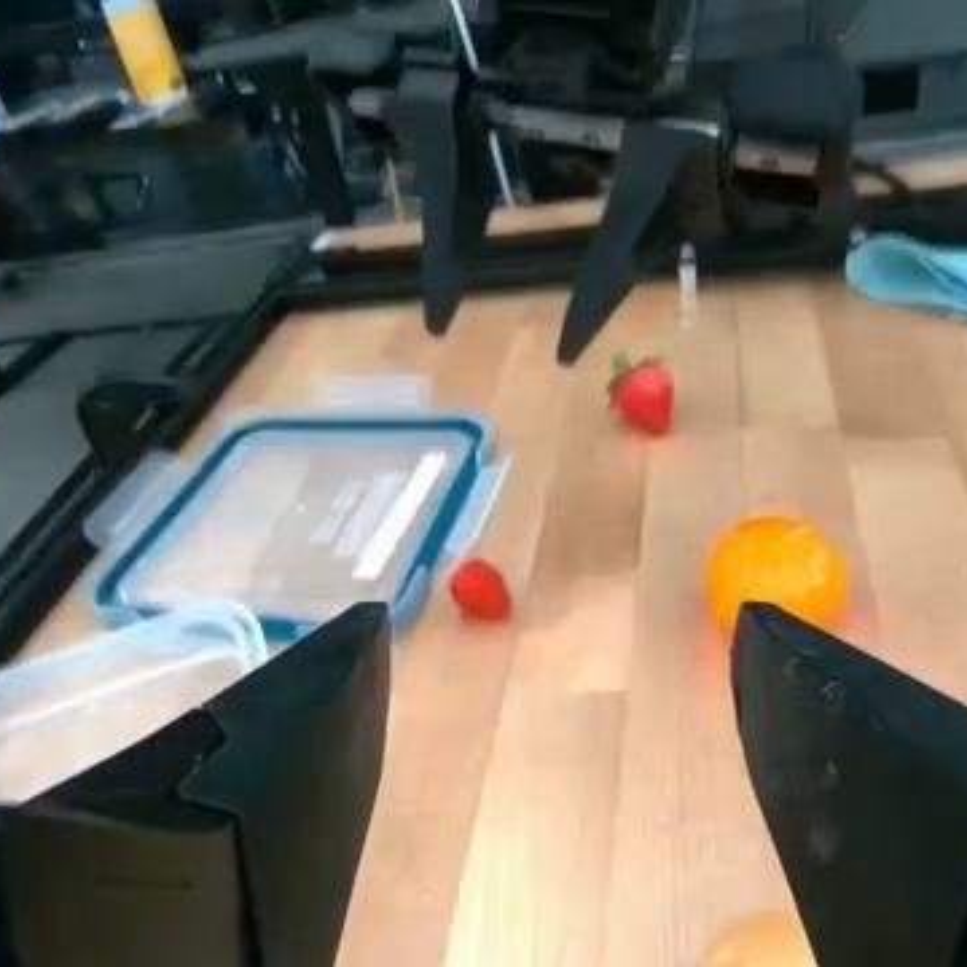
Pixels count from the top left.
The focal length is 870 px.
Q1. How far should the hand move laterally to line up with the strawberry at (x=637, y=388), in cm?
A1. right 6.6

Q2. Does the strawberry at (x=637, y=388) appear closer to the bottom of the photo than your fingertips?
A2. no

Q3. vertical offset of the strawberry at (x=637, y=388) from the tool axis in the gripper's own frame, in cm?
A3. down 4.8

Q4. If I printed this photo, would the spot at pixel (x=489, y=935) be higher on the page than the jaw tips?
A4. no

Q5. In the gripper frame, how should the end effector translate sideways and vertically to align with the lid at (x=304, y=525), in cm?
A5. left 10.4, down 11.1

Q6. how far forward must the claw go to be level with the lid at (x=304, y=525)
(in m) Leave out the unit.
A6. 0.312

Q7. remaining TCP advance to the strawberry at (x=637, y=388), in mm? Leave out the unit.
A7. 346

